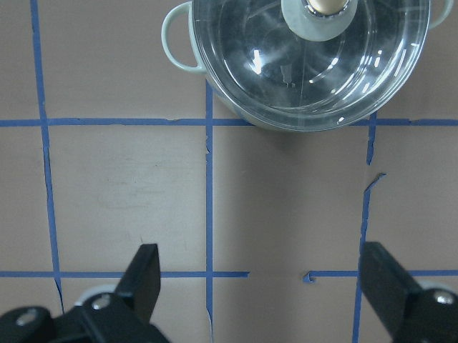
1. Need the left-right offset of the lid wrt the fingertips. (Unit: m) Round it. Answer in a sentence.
The side-to-side move that centers the gripper on the lid is 0.08 meters to the right.
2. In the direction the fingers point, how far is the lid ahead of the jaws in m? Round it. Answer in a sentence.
The forward distance from the fingertips along the approach axis to the lid is 0.31 meters.
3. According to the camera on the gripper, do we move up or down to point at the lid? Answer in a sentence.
Going by the hand-eye camera, the hand must shift toward the lid up.
